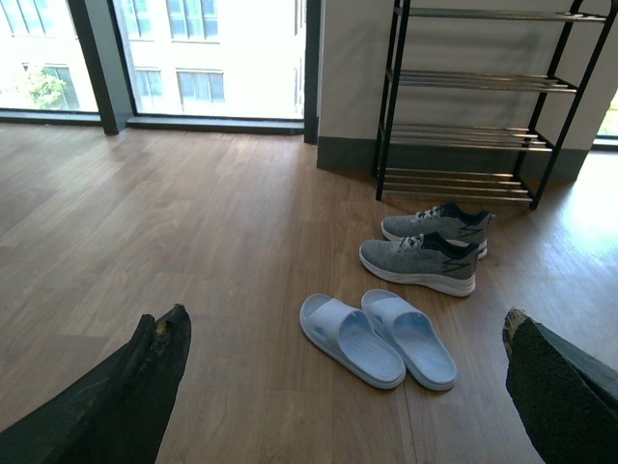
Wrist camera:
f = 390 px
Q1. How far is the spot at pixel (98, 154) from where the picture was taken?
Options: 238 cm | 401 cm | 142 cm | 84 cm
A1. 142 cm

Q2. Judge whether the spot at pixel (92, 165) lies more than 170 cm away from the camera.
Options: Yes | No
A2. No

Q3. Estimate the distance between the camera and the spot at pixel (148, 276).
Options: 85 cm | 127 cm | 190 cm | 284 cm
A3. 85 cm

